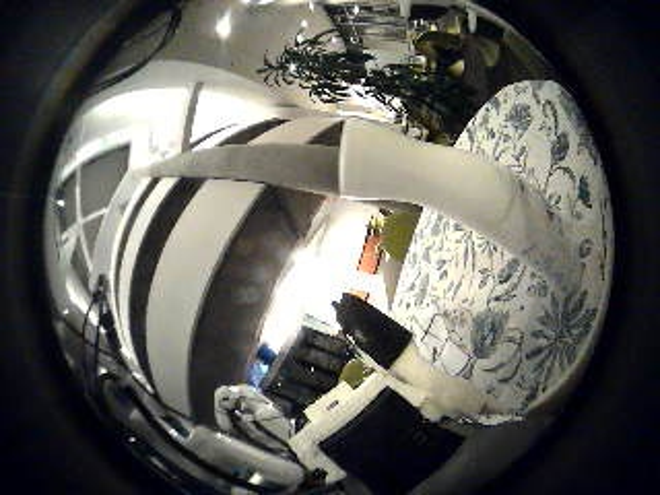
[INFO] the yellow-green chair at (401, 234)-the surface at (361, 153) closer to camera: The surface at (361, 153)
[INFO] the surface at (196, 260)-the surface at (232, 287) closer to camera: The surface at (196, 260)
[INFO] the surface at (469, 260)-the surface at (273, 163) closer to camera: The surface at (469, 260)
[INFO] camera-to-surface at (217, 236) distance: 1.7m
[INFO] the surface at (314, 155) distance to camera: 1.6m
